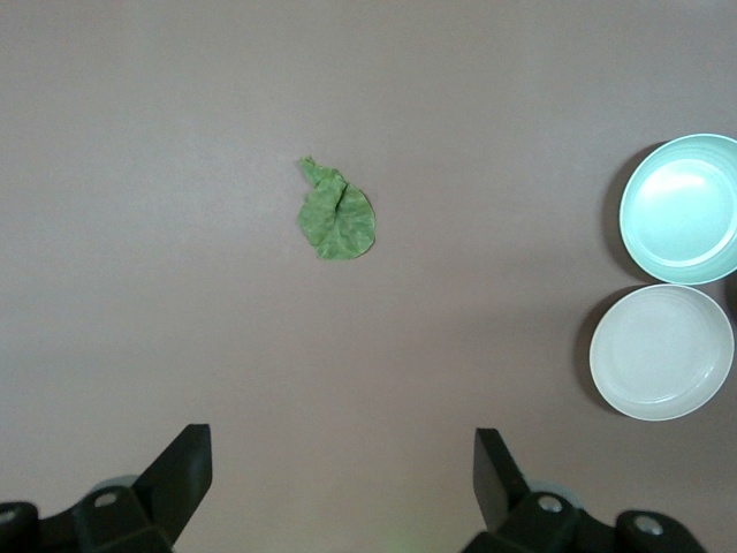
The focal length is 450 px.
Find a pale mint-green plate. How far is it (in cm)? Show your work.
Location: (679, 201)
Endpoints: (678, 138), (678, 282)
Size in pixels = 282 - 138 = 144 px
Real size ≈ 19.0 cm
Depth = focal length × real size / size in pixels = 450 × 19.0 / 144 = 59.4 cm
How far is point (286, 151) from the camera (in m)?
0.610
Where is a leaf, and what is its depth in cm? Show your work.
Location: (336, 218)
Endpoints: (336, 171), (336, 259)
Size in pixels = 259 - 171 = 88 px
Real size ≈ 12.1 cm
Depth = focal length × real size / size in pixels = 450 × 12.1 / 88 = 61.9 cm
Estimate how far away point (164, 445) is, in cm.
67.9
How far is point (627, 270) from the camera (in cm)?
62.4
